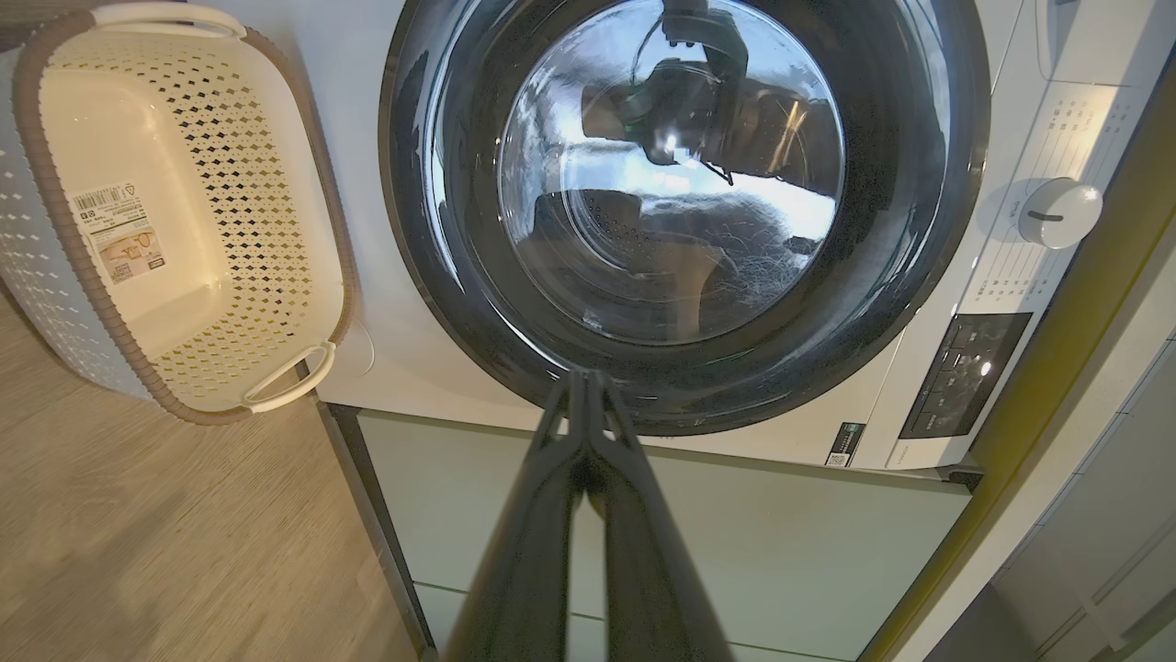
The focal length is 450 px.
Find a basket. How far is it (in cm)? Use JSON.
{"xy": [177, 268], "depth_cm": 43.4}
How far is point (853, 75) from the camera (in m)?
0.329
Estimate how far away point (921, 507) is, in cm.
48.4
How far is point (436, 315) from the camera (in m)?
0.457
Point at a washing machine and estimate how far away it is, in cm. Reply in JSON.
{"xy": [740, 200], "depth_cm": 39.5}
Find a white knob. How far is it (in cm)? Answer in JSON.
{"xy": [1063, 208], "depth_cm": 32.9}
